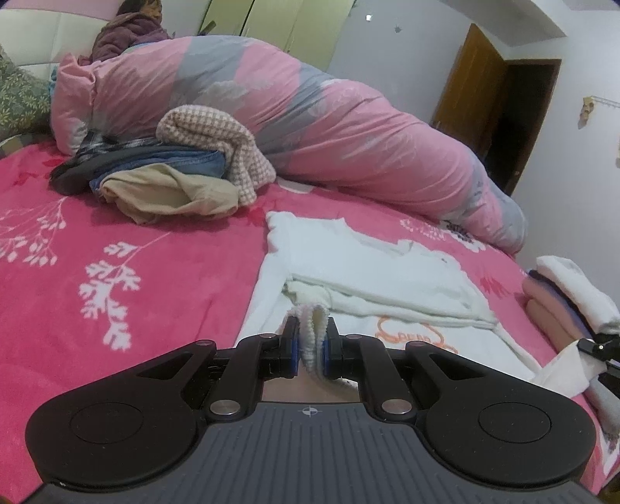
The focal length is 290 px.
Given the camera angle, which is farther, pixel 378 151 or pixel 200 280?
pixel 378 151

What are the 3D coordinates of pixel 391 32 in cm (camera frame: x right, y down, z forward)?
(69.6, -194.5, 190.7)

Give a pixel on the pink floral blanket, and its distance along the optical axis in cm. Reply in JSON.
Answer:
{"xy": [136, 271], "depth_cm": 29.2}

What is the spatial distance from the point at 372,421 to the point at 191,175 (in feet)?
1.474

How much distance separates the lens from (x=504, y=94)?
6.574 feet

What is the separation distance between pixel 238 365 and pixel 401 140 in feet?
2.371

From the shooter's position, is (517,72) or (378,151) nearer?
(378,151)

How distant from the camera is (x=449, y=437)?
0.161 ft

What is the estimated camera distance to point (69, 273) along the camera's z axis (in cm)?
24.1

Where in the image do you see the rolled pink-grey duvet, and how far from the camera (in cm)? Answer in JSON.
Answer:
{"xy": [310, 116], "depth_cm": 61.1}

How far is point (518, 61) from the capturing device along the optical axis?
67.11 inches

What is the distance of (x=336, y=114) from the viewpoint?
625 mm

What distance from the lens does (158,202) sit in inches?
14.92

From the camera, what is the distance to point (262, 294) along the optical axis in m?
0.321

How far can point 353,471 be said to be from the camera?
0.044m

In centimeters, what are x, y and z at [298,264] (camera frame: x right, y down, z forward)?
(-1.7, 1.0, 39.9)

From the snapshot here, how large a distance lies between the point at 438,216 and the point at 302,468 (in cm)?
94.4

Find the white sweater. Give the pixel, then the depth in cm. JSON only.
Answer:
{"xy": [360, 271], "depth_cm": 44.8}

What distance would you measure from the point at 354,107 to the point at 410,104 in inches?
79.17
